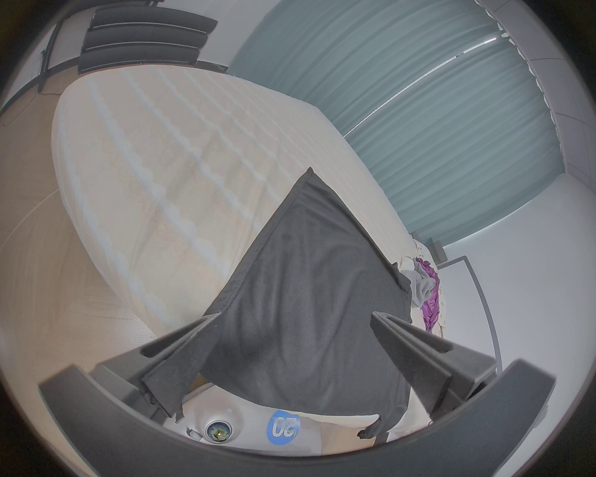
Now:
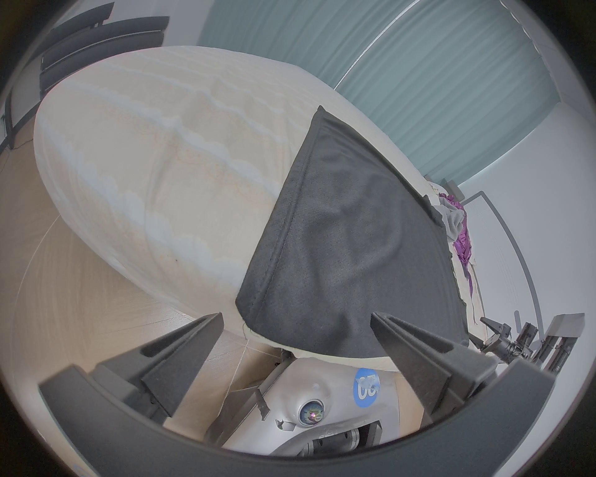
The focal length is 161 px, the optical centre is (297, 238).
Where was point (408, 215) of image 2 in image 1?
[363, 287]
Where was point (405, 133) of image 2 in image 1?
[401, 190]
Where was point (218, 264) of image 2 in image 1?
[171, 319]
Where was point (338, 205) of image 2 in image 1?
[277, 284]
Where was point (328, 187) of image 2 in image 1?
[274, 266]
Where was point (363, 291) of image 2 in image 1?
[274, 358]
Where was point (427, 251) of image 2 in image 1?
hidden
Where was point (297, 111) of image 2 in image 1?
[282, 174]
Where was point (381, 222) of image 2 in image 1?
[321, 299]
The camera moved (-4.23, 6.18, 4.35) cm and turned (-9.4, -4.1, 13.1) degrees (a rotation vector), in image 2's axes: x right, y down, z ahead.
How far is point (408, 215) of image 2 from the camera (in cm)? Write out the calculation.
In image 1: (363, 287)
Lens distortion: too large to triangulate
Estimated depth ≈ 28.6 cm
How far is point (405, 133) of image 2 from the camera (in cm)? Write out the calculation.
In image 1: (401, 190)
Lens distortion: too large to triangulate
Estimated depth ≈ 120.6 cm
